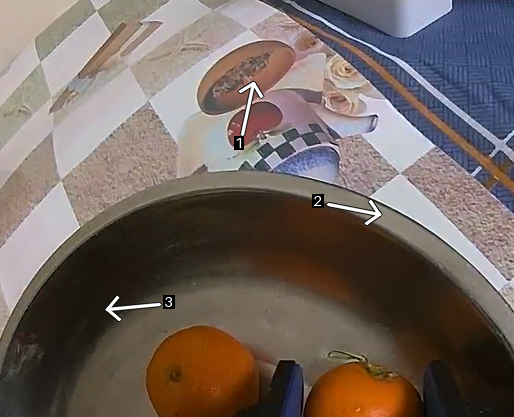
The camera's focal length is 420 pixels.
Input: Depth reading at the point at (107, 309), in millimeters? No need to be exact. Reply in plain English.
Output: 176 millimeters.
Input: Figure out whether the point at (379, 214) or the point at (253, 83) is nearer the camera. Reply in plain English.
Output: The nearer one is the point at (379, 214).
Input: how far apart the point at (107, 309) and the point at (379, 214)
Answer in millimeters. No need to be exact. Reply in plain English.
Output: Roughly 124 millimeters in a straight line.
